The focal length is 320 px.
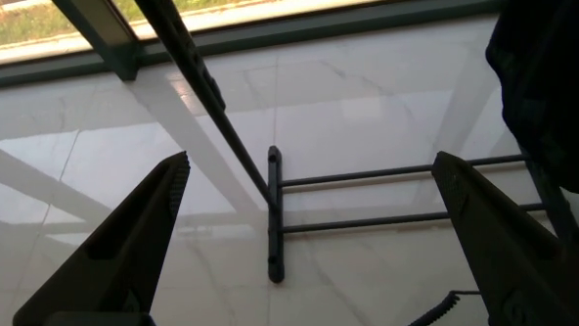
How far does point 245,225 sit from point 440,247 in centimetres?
40.3

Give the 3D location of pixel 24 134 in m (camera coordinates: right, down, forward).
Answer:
(-0.800, -0.086, 0.954)

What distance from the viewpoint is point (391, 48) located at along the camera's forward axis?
0.871 meters

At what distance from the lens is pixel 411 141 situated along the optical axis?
729mm

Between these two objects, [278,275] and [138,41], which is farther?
[138,41]

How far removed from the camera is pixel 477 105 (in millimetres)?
739

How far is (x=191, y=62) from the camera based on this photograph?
1.184 ft

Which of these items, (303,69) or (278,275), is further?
(303,69)

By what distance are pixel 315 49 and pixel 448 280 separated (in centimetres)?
67.2

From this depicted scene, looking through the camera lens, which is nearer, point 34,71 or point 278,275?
point 278,275

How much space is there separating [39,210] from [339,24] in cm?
94.3

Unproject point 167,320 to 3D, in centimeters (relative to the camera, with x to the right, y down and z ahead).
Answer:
(-24.6, 31.9, 63.6)

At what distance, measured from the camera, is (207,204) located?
75.4cm

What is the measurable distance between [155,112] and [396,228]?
713mm

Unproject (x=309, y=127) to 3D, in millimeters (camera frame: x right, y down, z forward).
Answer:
(50, -86, 790)

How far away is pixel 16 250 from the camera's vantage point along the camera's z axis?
0.762 metres

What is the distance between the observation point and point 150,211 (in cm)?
16.6

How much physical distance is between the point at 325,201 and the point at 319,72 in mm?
368

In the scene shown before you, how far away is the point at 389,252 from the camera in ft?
2.103

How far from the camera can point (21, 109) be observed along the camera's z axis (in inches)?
39.93

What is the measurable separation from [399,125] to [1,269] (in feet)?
3.265
